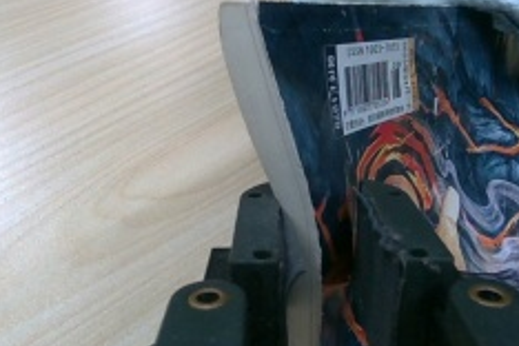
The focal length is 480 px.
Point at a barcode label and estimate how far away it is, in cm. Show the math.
Pixel: (371, 67)
Opposite edges: (368, 44), (375, 123)
Size in the image = √((375 − 368)² + (123 − 44)²) = 79 px
Physical size ≈ 1.8 cm
Depth = focal length × physical size / size in the image = 480 × 1.8 / 79 = 10.9 cm
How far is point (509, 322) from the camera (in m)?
0.062
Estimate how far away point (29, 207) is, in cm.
18.3
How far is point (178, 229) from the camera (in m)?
0.176
